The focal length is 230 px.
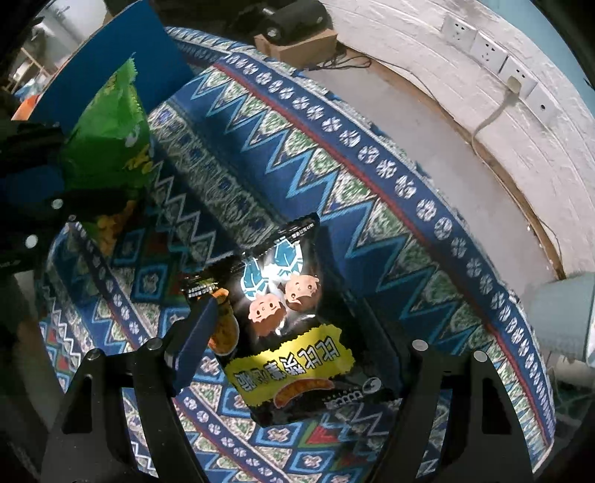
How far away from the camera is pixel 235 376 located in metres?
0.102

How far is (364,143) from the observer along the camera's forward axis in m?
0.118

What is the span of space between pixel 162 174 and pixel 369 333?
168 mm

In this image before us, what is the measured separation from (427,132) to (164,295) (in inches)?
27.36

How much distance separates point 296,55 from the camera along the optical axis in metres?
0.550

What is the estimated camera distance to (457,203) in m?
0.464

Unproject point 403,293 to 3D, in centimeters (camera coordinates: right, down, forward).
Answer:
(6.3, 2.9, 11.2)

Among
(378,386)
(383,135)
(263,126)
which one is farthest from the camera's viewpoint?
(263,126)

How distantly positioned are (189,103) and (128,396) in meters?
0.259

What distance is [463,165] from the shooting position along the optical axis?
472mm

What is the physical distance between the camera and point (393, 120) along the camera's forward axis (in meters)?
0.534

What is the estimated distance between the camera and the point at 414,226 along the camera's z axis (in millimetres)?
109

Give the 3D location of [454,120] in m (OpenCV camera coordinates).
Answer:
(0.489, -0.352, 0.473)

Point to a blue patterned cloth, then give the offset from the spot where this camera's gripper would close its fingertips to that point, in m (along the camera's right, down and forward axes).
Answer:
(334,156), offset (0.026, -0.085, -0.005)

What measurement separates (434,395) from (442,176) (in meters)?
0.605

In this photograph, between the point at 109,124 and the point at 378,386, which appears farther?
the point at 378,386

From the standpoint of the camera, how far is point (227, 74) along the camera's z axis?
0.147 metres

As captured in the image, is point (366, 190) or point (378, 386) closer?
point (378, 386)
